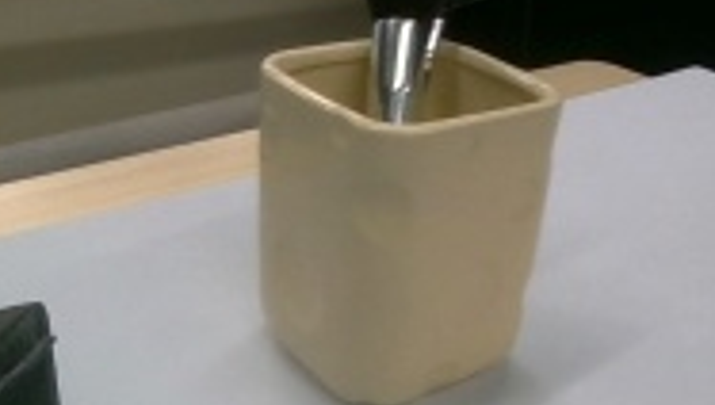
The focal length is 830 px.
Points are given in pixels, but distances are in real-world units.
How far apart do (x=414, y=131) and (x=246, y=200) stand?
0.206m

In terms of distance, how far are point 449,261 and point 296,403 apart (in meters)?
0.078

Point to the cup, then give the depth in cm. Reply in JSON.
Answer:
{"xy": [407, 215], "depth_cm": 24.6}

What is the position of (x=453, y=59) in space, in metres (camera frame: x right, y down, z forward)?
(0.035, -0.052, 0.310)

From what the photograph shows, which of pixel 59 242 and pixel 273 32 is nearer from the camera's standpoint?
pixel 59 242

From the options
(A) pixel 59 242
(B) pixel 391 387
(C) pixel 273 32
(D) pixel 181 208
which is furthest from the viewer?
(C) pixel 273 32

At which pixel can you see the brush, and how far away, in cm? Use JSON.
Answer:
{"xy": [403, 1], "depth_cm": 29.7}

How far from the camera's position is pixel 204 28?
5.445 ft

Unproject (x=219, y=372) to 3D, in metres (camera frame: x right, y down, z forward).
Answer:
(-0.051, 0.063, 0.303)

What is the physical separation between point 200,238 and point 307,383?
4.49 inches

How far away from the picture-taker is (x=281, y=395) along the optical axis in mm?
294

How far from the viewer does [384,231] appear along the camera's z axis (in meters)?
0.248

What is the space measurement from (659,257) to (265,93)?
225mm

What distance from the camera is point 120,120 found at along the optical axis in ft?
5.308

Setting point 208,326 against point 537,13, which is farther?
point 537,13

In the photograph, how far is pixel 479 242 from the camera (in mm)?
268

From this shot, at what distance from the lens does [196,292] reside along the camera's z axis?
13.73 inches

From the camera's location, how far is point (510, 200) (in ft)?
0.878

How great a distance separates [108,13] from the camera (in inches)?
59.82
